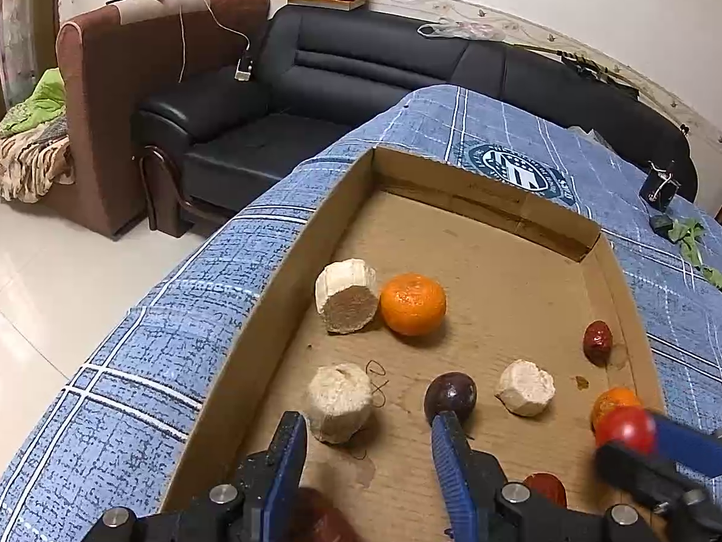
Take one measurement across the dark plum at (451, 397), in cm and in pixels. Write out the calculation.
Real size ≈ 2.3 cm
Opposite edges: (424, 399), (476, 397)
Size in pixels = √((476 - 424)² + (399 - 397)²) = 52 px
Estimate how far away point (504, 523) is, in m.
0.07
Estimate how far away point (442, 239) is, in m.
0.26
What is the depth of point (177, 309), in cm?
17.4
